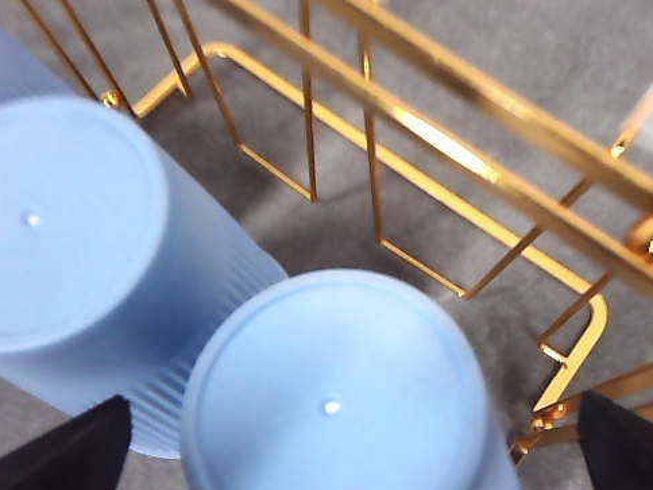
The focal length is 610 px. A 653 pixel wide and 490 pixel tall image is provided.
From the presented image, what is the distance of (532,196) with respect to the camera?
0.088m

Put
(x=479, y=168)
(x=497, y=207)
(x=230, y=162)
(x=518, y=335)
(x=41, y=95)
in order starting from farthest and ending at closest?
(x=230, y=162)
(x=497, y=207)
(x=518, y=335)
(x=41, y=95)
(x=479, y=168)

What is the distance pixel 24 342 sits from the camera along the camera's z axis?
11.6cm

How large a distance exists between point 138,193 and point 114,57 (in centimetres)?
22.1

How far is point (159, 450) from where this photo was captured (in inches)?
7.03

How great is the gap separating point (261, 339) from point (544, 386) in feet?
0.532

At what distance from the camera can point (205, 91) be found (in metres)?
0.306

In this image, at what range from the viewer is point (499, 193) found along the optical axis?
0.298ft

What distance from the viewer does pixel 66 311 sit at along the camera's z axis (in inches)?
4.61

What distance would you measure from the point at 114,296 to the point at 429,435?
0.064 metres

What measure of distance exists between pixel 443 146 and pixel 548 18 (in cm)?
24.5

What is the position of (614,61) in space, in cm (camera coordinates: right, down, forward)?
(13.7, -8.7, 28.8)

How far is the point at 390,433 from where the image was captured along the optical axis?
0.106 metres

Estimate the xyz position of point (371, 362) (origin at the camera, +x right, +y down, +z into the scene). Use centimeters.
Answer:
(0.8, 2.2, 11.3)

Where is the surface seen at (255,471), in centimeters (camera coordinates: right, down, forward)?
(-1.2, 4.0, 10.7)

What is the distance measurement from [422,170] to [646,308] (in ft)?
0.367

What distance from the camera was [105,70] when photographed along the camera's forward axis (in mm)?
264

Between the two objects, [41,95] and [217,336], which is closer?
[217,336]

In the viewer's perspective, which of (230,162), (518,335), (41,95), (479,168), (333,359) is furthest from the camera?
(230,162)

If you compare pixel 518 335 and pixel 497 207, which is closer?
pixel 518 335

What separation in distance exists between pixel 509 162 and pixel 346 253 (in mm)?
86

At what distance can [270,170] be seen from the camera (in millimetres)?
285

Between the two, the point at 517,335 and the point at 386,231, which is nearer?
the point at 517,335
